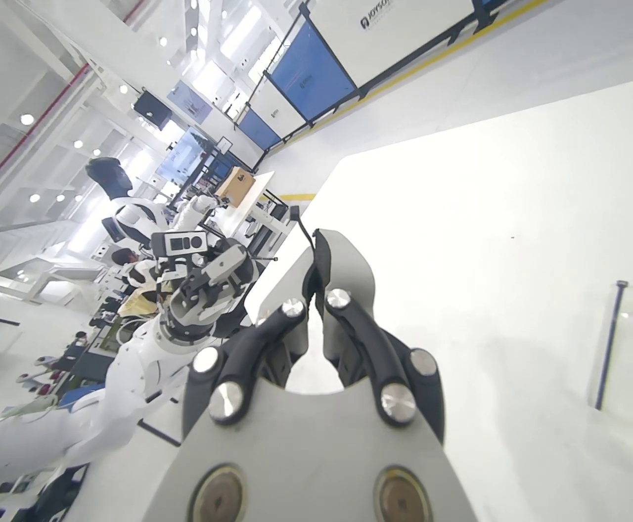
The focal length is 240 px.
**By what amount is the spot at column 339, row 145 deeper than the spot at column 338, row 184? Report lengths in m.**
1.88 meters

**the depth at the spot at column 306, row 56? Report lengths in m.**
2.71 meters

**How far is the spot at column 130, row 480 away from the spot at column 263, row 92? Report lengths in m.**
5.36 meters

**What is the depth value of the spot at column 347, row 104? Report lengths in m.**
3.01 meters

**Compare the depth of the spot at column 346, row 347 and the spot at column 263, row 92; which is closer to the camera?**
the spot at column 346, row 347

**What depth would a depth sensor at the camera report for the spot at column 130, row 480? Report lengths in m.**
2.28 meters

